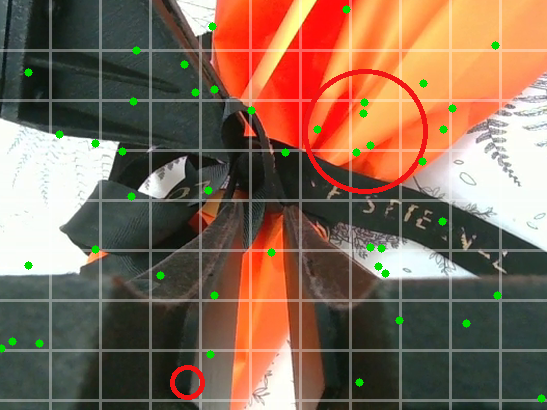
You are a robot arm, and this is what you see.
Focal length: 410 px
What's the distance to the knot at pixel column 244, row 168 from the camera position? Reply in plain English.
166 millimeters from the camera.
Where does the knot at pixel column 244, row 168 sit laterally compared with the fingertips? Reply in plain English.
7 millimeters to the left.
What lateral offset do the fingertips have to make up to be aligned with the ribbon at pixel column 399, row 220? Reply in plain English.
Approximately 61 millimeters to the right.
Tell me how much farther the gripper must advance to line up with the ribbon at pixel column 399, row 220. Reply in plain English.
The ribbon at pixel column 399, row 220 is 17 millimeters ahead.
